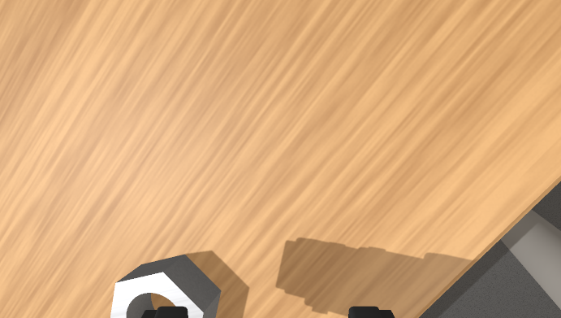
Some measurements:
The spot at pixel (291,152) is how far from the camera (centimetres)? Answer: 14.4 cm
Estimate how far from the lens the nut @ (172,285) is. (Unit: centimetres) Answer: 14.1 cm
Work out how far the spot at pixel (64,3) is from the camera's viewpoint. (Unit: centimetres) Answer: 15.3 cm
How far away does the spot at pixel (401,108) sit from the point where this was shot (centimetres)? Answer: 13.5 cm
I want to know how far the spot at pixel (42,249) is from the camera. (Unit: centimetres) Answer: 17.0 cm
